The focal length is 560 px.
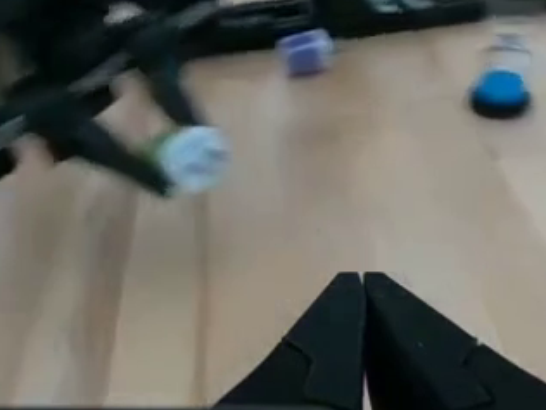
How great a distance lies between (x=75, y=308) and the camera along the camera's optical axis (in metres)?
0.307

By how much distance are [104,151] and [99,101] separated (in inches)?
1.49

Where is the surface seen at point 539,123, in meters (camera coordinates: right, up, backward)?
(0.189, 0.057, -0.384)

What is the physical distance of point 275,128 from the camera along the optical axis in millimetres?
418

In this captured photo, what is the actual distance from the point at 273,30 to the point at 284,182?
8.01 inches

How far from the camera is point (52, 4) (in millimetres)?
277

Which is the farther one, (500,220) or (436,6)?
(436,6)

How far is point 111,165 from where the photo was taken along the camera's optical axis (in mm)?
301

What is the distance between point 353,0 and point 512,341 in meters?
0.353

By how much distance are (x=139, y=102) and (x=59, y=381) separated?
0.260 m

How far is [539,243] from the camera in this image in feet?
0.986

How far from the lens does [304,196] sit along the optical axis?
1.163 ft

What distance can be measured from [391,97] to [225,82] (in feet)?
0.468

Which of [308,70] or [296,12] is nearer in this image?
[308,70]

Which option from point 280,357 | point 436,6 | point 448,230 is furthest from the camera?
point 436,6

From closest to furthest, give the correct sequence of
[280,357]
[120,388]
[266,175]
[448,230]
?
[280,357]
[120,388]
[448,230]
[266,175]

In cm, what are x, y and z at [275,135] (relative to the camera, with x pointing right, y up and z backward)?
(0.3, 5.1, -41.2)

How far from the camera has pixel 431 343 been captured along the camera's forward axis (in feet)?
0.241

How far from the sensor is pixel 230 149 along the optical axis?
40.5 cm

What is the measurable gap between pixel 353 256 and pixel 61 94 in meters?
0.174

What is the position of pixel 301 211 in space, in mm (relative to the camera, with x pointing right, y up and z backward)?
(18, -4, -345)

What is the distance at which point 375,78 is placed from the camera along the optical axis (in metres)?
0.457

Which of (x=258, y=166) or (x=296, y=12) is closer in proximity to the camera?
(x=258, y=166)
